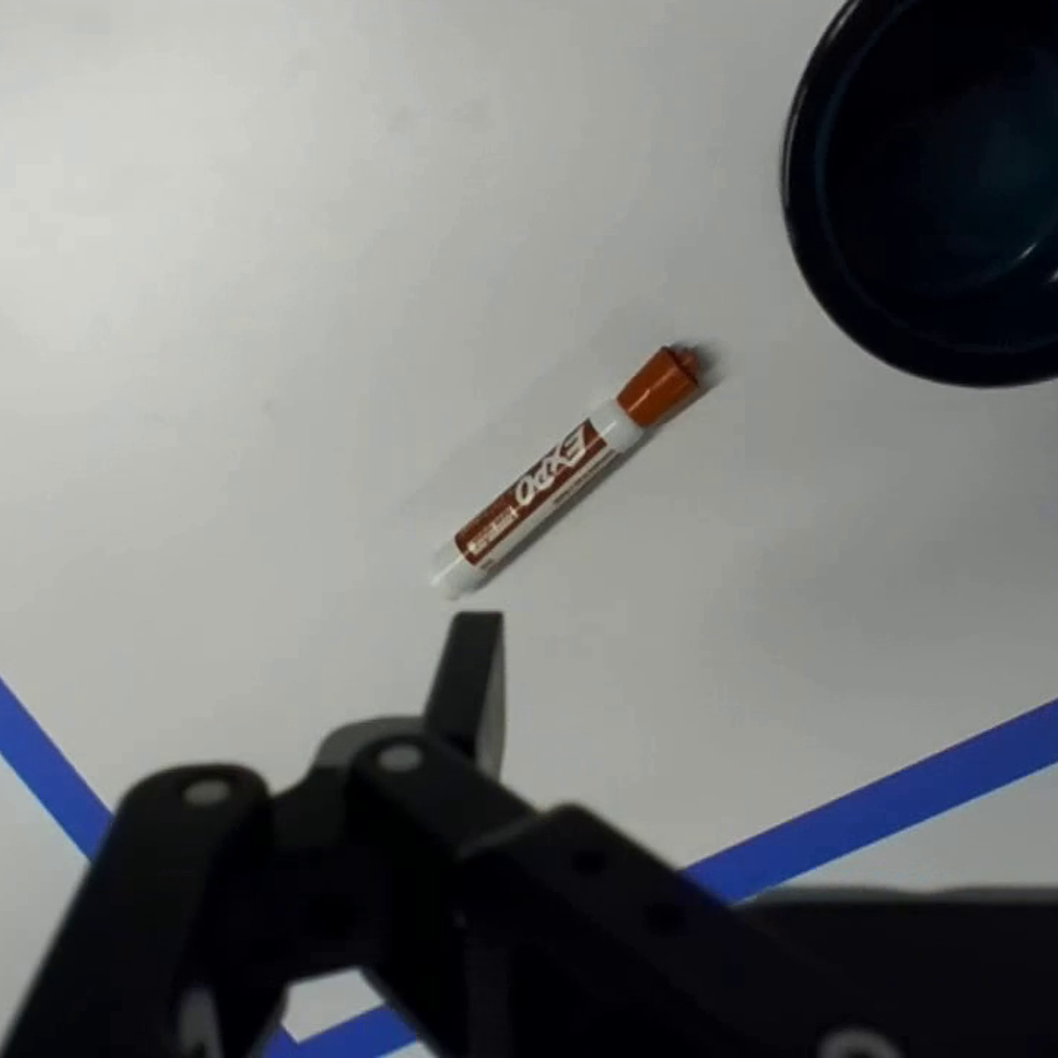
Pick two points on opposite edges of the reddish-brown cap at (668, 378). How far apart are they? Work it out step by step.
Actual size ~ 3.0 cm
Edge pixels: (631, 417), (695, 352)
Size in the image = sqrt((695 - 631)**2 + (417 - 352)**2) = 91 px
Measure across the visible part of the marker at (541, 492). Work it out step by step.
Actual size ~ 12.4 cm
Edge pixels: (436, 587), (695, 354)
Size in the image = sqrt((695 - 436)**2 + (587 - 354)**2) = 348 px
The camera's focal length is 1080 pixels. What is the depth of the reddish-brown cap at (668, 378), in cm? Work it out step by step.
Depth = focal length * actual size / size in the image = 1080 * 3.0 / 91 = 35.6 cm
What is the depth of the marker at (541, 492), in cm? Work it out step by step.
Depth = focal length * actual size / size in the image = 1080 * 12.4 / 348 = 38.5 cm
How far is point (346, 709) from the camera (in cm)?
41.5
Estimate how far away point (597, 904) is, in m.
0.09
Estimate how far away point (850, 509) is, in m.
0.37
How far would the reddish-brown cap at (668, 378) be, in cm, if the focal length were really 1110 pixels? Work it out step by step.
Depth = focal length * actual size / size in the image = 1110 * 3.0 / 91 = 36.6 cm
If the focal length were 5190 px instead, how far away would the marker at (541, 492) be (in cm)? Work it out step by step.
Depth = focal length * actual size / size in the image = 5190 * 12.4 / 348 = 184.9 cm
